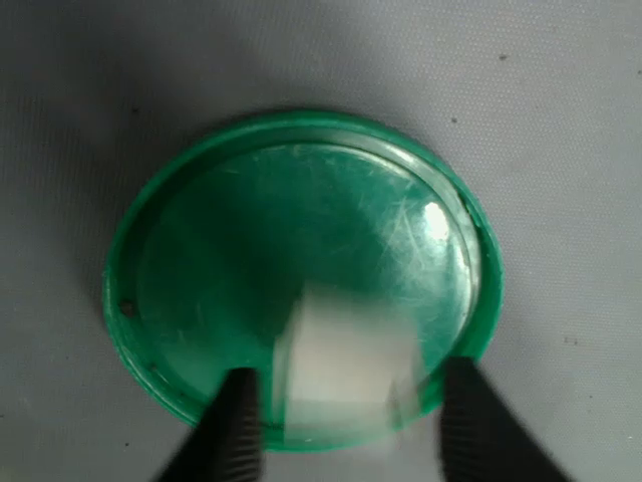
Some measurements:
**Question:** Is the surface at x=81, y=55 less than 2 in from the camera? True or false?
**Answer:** False

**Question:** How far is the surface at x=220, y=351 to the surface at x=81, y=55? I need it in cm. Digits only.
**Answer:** 6.9

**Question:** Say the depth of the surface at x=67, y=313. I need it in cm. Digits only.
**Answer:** 13.9

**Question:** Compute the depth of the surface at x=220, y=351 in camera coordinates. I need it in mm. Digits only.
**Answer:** 141

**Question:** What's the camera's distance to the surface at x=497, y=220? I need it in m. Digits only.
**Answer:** 0.136

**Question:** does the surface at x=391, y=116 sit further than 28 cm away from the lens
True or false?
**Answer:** False

